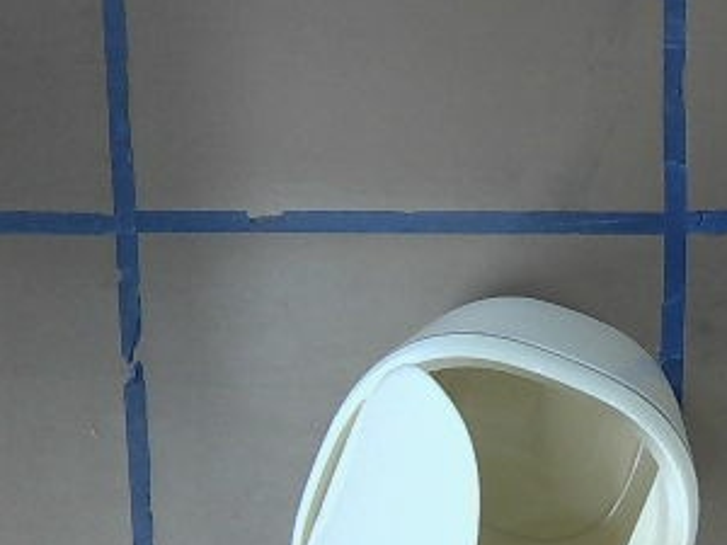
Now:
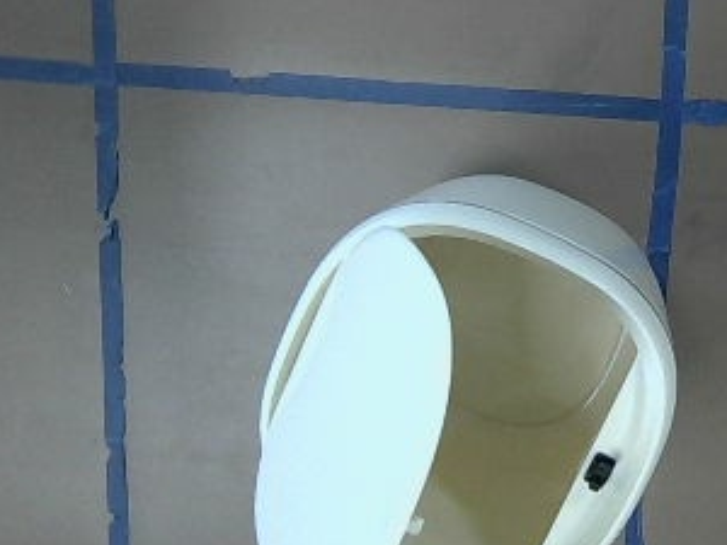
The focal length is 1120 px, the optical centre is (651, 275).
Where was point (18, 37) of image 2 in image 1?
[40, 192]
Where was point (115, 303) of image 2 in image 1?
[141, 444]
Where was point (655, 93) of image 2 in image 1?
[659, 206]
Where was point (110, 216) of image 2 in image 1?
[133, 360]
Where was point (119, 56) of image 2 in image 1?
[139, 205]
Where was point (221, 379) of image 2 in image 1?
[248, 512]
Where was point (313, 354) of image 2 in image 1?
[341, 492]
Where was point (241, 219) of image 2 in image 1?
[261, 354]
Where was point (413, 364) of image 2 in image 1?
[441, 502]
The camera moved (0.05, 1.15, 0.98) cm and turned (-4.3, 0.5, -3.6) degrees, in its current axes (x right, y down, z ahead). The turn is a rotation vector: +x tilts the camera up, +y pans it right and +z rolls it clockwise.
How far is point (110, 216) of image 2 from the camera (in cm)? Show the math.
Match in image 1: (133, 360)
Lens distortion: small
Corrected for the turn = (133, 360) rotated by (4.3, -0.5, 3.6) degrees = (120, 243)
Disparity in y = 243 - 216 = 27 px
Pixels from centre = 243 - 275 = -32 px
Depth = (focal length * move down - pixels from centre * move ahead) / disparity = (1120 * 1.15 - (-32) * 0.98) / 27 = (1288 - (-31.36)) / 27 = 1319.36 / 27 = 48.9 cm
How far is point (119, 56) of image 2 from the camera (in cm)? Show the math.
Match in image 1: (139, 205)
Lens distortion: small
Corrected for the turn = (139, 205) rotated by (4.3, -0.5, 3.6) degrees = (131, 87)
Disparity in y = 87 - 56 = 31 px
Pixels from centre = 87 - 275 = -188 px
Depth = (focal length * move down - pixels from centre * move ahead) / disparity = (1120 * 1.15 - (-188) * 0.98) / 31 = (1288 - (-184.24)) / 31 = 1472.24 / 31 = 47.5 cm
